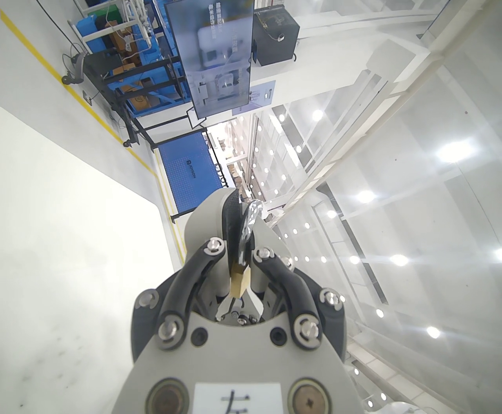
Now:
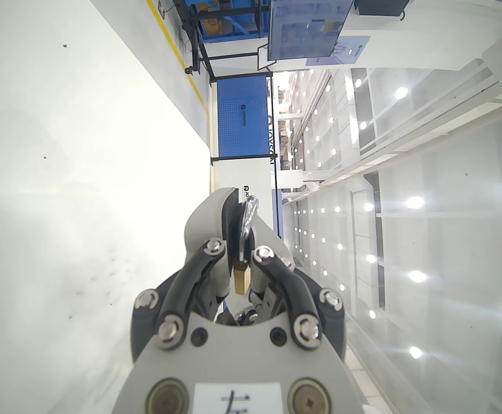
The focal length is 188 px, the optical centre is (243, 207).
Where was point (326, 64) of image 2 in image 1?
[248, 110]
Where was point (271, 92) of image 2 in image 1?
[210, 144]
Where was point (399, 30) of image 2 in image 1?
[296, 69]
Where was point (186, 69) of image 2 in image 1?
[124, 143]
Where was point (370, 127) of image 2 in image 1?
[304, 148]
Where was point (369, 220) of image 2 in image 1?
[337, 225]
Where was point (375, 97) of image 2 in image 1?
[298, 124]
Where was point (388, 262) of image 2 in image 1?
[369, 257]
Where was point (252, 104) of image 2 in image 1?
[197, 158]
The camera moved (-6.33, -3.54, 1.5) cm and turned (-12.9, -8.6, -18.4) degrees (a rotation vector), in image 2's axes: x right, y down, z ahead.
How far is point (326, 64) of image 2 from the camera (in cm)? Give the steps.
Same point in image 1: (248, 110)
Lens distortion: too large to triangulate
Estimated depth ≈ 320.3 cm
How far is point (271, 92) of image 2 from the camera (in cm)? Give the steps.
Same point in image 1: (210, 144)
Lens distortion: small
Without the rotation = (210, 144) rotated by (12.9, 8.6, 18.4) degrees = (267, 90)
Shift in x = 267 - 271 = -4 px, too small to triangulate
Estimated depth ≈ 342.3 cm
